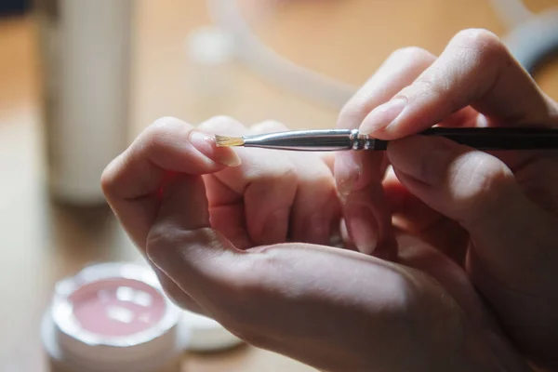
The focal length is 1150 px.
the spot at (18, 256) range from camera:
40.0 cm
farther target (the spot at (397, 128), the spot at (117, 242)):
The spot at (117, 242)
dist the spot at (117, 242) to the metal ferrule at (312, 140):
13.7 cm
camera depth of the metal ferrule:
30.0 cm
